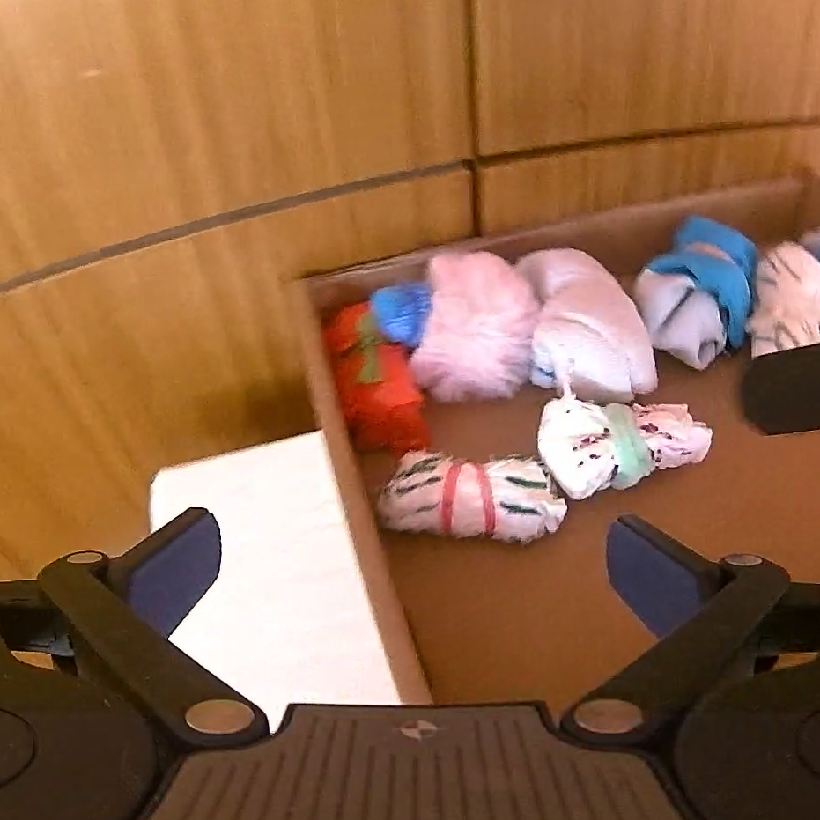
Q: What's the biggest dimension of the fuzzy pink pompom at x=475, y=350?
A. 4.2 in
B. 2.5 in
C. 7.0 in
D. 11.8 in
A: B. 2.5 in
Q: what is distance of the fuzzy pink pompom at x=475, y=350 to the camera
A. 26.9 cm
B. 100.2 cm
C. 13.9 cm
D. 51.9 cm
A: A. 26.9 cm
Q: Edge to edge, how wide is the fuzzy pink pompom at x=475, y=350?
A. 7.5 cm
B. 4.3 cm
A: B. 4.3 cm
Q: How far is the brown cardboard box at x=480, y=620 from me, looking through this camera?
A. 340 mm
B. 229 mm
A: B. 229 mm
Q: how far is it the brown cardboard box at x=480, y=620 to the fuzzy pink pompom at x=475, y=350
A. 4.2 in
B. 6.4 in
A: A. 4.2 in
